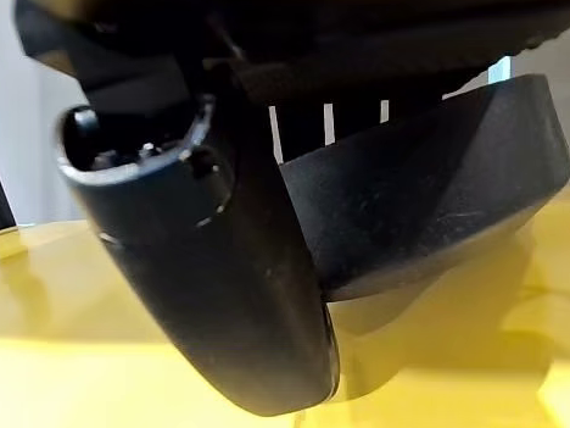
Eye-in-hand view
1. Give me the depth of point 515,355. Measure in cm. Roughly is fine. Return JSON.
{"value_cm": 12}
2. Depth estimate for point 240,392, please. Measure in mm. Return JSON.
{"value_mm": 78}
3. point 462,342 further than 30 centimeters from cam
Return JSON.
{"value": false}
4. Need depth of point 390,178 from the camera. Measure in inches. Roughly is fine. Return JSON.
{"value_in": 3}
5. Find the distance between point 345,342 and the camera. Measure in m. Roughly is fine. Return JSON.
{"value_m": 0.13}
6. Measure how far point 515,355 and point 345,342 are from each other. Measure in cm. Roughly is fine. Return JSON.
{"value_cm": 6}
